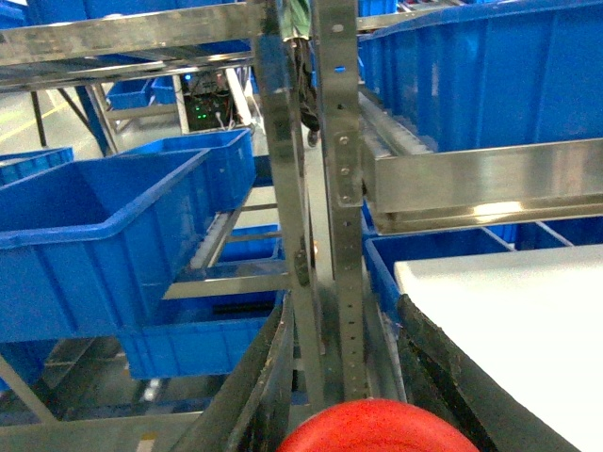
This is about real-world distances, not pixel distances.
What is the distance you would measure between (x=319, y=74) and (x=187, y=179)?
0.37 metres

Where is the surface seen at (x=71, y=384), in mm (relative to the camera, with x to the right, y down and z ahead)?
(-634, 395, 1003)

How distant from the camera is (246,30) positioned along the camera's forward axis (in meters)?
0.47

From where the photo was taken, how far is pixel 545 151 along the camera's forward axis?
442 mm

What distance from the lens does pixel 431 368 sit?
0.08 meters

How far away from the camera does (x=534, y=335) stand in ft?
1.47

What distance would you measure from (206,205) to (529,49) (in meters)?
0.68

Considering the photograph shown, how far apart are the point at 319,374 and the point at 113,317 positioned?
0.46 meters

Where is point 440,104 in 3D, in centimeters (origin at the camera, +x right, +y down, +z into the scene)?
(15.7, -15.8, 45.8)

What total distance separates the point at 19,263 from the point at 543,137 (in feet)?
2.15

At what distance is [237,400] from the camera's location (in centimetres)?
6.8

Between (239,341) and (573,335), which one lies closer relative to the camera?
(573,335)

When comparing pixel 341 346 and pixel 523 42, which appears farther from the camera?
pixel 341 346

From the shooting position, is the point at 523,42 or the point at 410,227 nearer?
the point at 523,42

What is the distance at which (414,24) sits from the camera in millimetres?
478

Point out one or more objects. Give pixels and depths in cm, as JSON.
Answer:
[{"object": "red button", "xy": [376, 430], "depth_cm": 6.2}]

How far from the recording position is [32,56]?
19.18 inches

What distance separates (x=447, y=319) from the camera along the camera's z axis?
47.9 centimetres
